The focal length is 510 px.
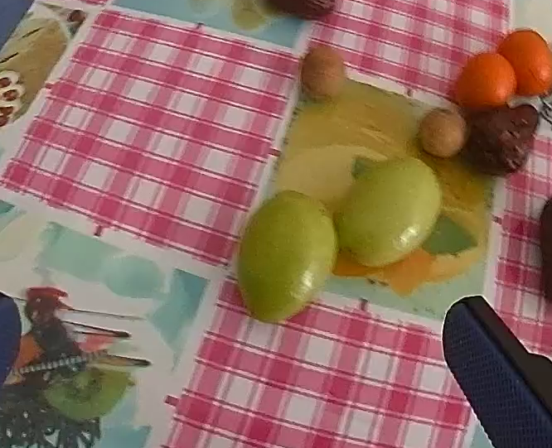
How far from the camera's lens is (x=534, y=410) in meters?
0.075

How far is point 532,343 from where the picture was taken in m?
0.219

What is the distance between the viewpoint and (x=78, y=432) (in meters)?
0.190

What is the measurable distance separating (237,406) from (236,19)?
0.205m

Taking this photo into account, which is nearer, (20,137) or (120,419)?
(120,419)

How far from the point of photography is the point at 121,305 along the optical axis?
0.697 feet

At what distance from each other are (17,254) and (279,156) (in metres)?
0.134

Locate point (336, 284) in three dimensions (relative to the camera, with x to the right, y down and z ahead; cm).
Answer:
(2.7, 2.7, 22.4)

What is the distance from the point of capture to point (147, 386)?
20.1 centimetres

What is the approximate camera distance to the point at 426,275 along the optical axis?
0.750 feet

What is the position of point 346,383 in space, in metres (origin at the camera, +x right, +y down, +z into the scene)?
(0.031, 0.068, 0.208)

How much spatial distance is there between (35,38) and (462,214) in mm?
256

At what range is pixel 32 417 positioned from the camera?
0.189 metres

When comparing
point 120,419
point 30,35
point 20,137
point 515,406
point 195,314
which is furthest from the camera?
point 30,35

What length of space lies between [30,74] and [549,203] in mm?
282

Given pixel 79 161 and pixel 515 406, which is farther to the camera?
pixel 79 161

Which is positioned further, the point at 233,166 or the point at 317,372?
the point at 233,166

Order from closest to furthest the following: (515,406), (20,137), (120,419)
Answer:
(515,406) < (120,419) < (20,137)

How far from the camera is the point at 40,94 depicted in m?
0.246

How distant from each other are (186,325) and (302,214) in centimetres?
6.9

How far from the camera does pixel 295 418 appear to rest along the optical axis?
20.1cm

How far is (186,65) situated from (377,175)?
121mm

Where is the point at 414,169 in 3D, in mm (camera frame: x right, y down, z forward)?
(59, -22, 209)
